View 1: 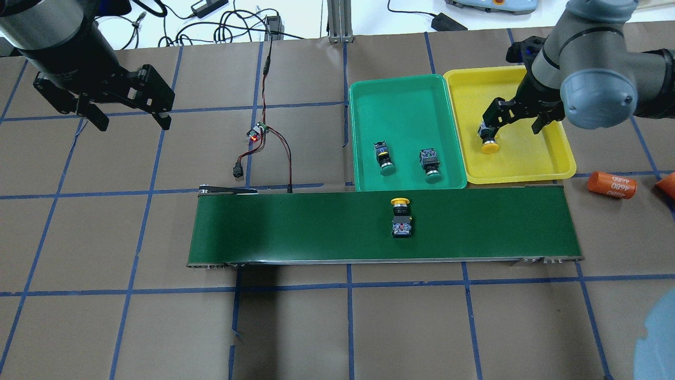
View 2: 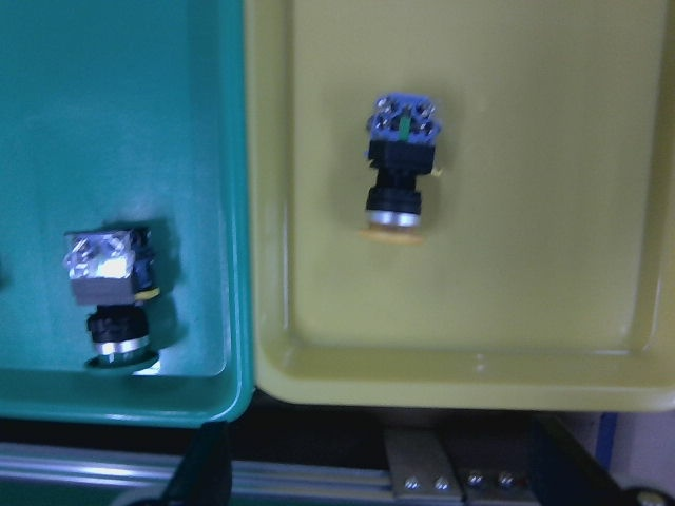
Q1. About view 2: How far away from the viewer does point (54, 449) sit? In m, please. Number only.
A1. 0.264

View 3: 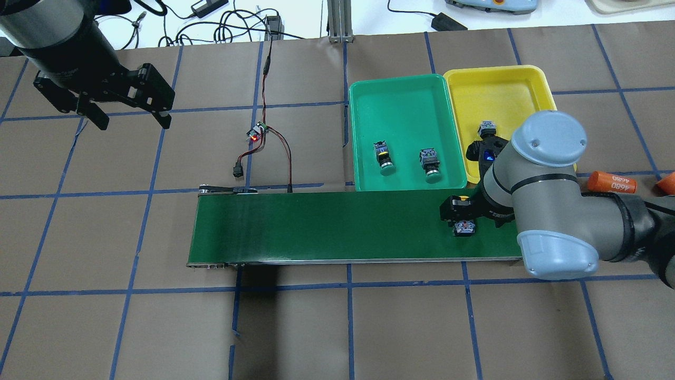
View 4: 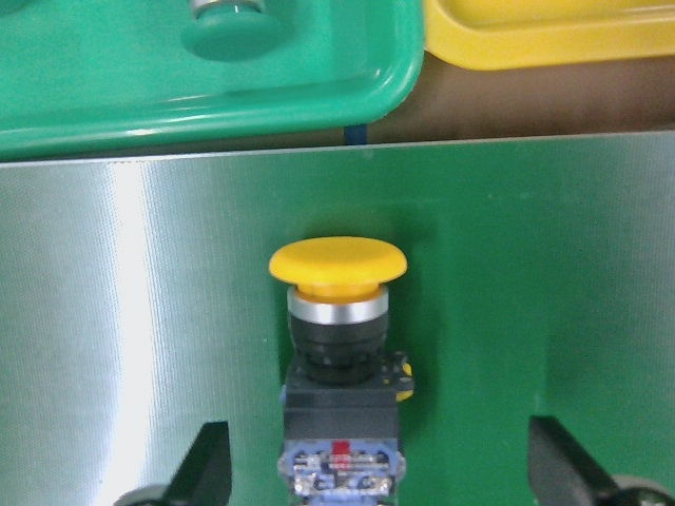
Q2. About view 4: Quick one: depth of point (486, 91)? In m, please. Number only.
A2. 0.217

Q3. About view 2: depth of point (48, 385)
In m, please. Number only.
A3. 0.288

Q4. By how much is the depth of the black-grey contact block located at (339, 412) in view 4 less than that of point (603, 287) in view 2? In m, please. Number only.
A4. 0.136

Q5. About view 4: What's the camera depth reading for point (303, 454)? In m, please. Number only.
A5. 0.144

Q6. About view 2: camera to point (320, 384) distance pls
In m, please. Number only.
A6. 0.267

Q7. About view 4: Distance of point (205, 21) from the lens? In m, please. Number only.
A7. 0.181

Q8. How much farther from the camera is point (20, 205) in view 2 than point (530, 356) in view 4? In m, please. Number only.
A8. 0.109

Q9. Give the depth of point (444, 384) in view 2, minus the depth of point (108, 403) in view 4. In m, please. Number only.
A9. 0.093

